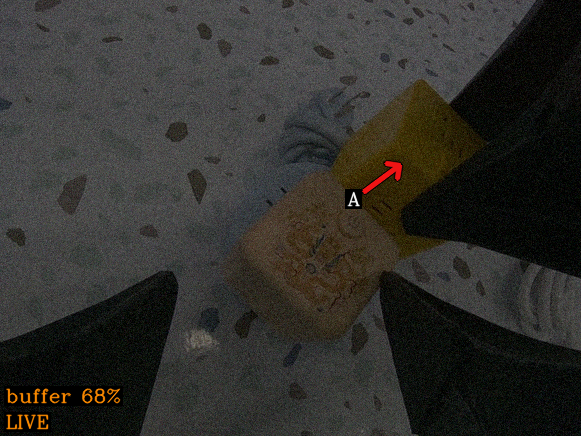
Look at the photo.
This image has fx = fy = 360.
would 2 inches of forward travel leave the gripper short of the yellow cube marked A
No.
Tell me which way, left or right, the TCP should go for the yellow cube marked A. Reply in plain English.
Pretty sure it's right.
